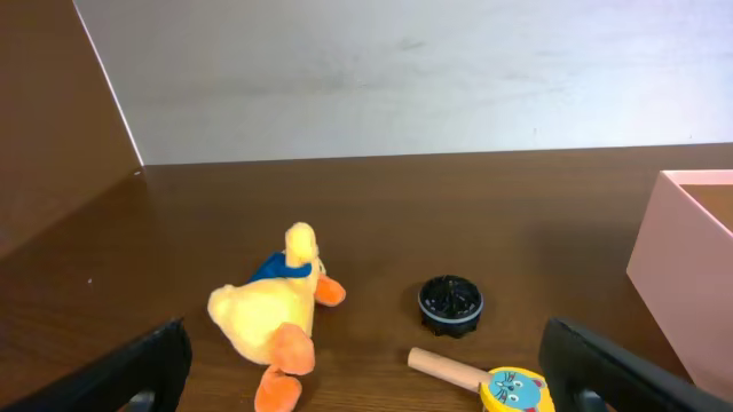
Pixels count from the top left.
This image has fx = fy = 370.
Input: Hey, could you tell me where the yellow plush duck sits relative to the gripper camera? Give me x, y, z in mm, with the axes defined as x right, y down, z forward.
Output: [-78, 75, 267]
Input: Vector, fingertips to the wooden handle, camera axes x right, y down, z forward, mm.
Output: [68, 83, 158]
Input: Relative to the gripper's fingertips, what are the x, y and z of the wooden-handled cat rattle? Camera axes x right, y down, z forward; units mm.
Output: [93, 84, 143]
